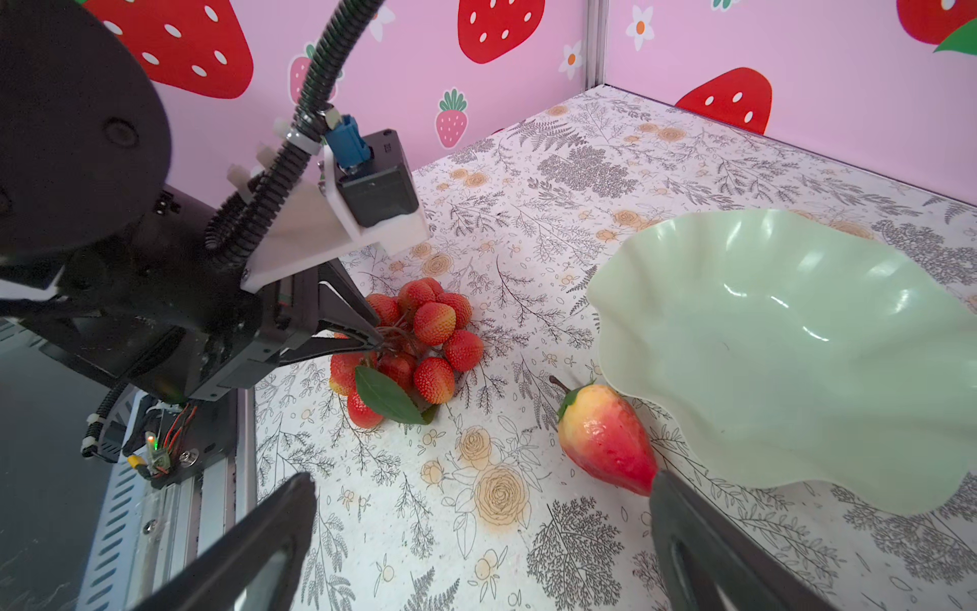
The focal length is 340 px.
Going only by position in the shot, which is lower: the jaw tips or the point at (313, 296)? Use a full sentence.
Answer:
The jaw tips are lower in the shot.
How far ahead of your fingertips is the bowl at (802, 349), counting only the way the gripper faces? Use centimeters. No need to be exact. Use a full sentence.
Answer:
The gripper's remaining advance to be level with the bowl at (802, 349) is 16 centimeters.
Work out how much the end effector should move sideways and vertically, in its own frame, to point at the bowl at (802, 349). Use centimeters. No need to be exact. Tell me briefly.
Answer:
Move the gripper 26 centimeters right and 7 centimeters down.
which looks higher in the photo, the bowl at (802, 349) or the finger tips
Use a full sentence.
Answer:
In the photo, the bowl at (802, 349) appears higher than the finger tips.
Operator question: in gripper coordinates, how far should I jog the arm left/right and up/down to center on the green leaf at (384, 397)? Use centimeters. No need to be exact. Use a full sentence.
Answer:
It's 7 centimeters left and 9 centimeters down in the gripper's frame.
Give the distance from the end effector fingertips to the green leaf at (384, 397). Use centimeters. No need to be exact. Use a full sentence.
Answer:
The gap from the gripper tips to the green leaf at (384, 397) is around 18 centimeters.
